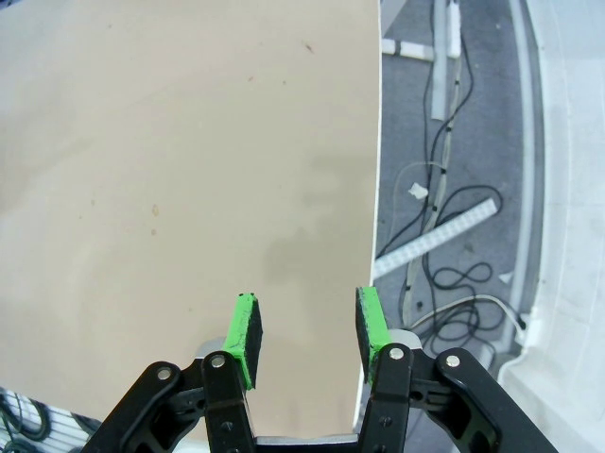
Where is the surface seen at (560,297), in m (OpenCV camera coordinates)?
(1.028, 0.258, 1.080)

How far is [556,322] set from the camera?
1.08m

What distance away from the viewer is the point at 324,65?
1.029ft

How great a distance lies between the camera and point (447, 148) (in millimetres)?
1231

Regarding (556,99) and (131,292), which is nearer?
(131,292)

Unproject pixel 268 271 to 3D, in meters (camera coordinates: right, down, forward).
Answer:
(-0.034, 0.038, 0.337)

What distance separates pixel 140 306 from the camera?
33.8 cm

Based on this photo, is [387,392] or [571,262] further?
[571,262]

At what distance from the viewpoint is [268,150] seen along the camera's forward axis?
323 millimetres

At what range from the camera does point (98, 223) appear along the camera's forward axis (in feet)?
1.07

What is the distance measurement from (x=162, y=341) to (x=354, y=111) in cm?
31.6

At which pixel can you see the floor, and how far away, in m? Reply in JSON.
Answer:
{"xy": [468, 198], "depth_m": 1.255}

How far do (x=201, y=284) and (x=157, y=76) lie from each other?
0.22 m

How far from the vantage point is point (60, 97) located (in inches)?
12.06

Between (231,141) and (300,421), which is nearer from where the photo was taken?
(231,141)

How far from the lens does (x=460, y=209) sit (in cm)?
126.0

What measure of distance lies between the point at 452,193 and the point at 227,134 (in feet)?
3.75

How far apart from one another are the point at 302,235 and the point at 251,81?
0.16m
